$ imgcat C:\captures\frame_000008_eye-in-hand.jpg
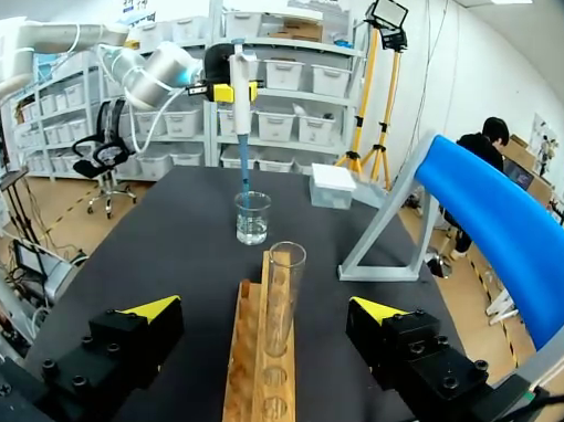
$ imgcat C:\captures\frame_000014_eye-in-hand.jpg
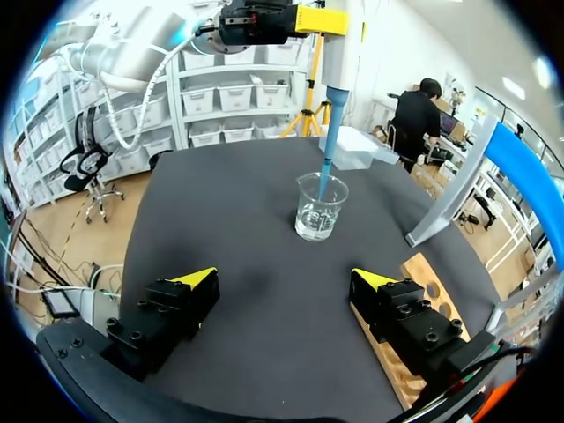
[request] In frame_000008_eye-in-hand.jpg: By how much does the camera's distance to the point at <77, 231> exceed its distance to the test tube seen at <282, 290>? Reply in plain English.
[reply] Depth difference is 1256 millimetres.
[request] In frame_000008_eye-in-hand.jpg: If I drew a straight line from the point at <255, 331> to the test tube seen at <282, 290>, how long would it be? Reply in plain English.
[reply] Close to 174 millimetres.
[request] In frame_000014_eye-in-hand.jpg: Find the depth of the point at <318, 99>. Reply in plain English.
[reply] Approximately 1963 millimetres.
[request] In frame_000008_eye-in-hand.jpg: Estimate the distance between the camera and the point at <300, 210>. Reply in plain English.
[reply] Maybe 555 millimetres.
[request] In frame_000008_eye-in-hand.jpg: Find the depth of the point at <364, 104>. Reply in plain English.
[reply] The point at <364, 104> sits about 1534 millimetres away.
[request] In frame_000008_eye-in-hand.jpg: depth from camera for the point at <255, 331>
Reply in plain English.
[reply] 269 millimetres.
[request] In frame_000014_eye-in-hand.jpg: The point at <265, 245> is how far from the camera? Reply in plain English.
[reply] About 261 millimetres from the camera.
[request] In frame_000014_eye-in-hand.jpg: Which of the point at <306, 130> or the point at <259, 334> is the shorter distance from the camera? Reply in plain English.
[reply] The point at <259, 334> is nearer the lens.
